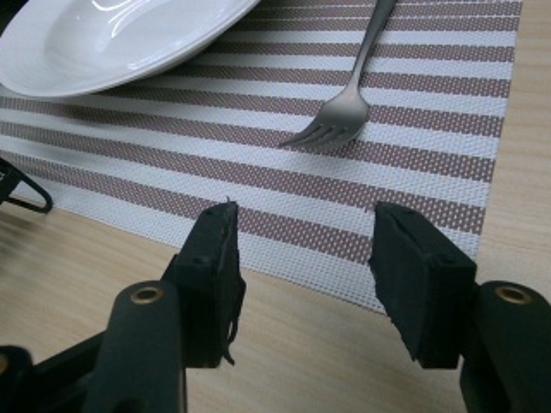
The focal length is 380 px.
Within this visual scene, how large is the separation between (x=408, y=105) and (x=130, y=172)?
0.468 ft

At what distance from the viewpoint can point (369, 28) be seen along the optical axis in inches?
7.95

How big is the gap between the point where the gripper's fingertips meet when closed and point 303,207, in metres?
0.044

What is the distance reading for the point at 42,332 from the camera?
0.157 meters

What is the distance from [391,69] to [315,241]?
10.1 cm

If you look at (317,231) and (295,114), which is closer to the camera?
(317,231)

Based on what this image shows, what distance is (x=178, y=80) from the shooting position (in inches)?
9.11

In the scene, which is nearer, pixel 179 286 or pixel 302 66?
pixel 179 286

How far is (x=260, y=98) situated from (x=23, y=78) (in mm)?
143

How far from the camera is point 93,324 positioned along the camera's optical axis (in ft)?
0.501

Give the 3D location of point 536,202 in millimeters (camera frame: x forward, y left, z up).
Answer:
(132, -92, 2)

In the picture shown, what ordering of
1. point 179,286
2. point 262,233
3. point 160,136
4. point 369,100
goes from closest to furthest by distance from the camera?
point 179,286 → point 262,233 → point 369,100 → point 160,136

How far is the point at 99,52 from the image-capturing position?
0.266m

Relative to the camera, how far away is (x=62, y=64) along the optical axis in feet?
0.797

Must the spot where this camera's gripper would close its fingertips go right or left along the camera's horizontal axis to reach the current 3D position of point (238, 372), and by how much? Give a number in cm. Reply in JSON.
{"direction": "left", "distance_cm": 2.1}

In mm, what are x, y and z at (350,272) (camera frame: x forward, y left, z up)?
(136, -27, -24)

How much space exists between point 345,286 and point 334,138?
67 mm

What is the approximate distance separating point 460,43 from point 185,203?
155 millimetres

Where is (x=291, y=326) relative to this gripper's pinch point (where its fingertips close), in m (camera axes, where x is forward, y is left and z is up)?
(0.019, 0.002, -0.035)

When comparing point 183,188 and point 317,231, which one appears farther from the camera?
point 183,188

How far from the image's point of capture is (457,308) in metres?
0.070

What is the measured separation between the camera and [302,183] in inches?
6.40

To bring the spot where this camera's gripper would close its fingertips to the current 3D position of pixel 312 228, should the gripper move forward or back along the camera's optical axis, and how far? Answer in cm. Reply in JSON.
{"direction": "forward", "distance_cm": 3.7}

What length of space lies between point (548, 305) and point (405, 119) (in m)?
0.117

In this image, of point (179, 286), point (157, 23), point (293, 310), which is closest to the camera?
point (179, 286)

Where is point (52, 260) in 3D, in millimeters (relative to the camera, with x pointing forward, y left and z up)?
(178, 107, -26)

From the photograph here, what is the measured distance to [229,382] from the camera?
0.126 metres
